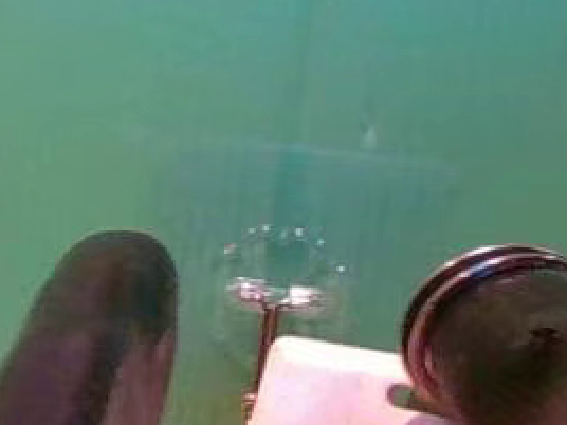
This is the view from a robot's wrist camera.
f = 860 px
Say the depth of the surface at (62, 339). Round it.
3 in
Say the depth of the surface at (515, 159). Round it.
6 in
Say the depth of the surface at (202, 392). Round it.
7 in
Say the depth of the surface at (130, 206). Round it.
7 in
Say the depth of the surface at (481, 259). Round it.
4 in
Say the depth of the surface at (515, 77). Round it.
6 in
